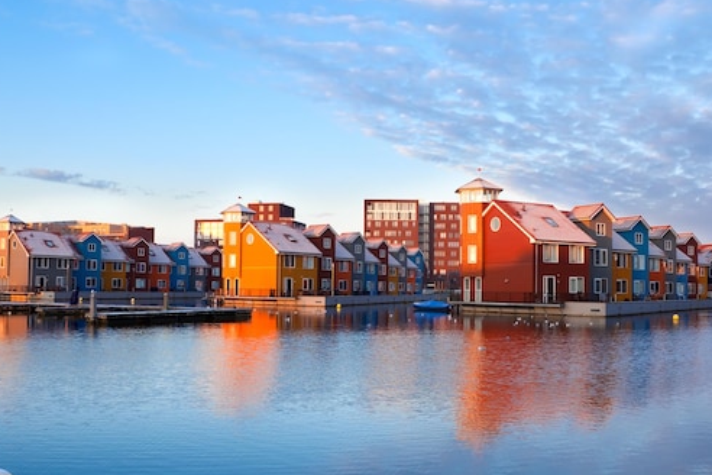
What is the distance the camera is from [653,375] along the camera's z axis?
30.5m

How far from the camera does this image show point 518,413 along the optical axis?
2156cm

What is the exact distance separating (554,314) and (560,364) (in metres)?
44.5

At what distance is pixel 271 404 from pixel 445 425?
5.50m

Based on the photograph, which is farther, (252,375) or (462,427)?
(252,375)

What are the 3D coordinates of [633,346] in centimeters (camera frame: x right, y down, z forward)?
(1528, 604, 4336)

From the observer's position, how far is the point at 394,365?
107 feet

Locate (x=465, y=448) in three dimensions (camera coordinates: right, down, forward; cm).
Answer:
(244, 470, 1739)

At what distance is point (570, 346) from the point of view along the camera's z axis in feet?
139

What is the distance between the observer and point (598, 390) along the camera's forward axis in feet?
86.1

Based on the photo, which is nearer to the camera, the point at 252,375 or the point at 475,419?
the point at 475,419

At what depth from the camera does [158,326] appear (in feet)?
194

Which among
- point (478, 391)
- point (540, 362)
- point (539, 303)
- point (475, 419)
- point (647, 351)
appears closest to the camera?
point (475, 419)

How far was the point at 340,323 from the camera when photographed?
63104 mm

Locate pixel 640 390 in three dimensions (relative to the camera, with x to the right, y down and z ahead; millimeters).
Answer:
(9578, 5149, 26450)

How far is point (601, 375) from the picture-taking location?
3016 centimetres

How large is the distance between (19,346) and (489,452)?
30587mm

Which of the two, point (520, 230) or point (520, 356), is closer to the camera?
point (520, 356)

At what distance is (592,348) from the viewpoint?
41.9 m

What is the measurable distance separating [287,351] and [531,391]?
16143mm

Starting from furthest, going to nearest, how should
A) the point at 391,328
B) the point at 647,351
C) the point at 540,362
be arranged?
the point at 391,328 → the point at 647,351 → the point at 540,362

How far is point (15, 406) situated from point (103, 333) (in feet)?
94.8

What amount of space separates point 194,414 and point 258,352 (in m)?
17.2
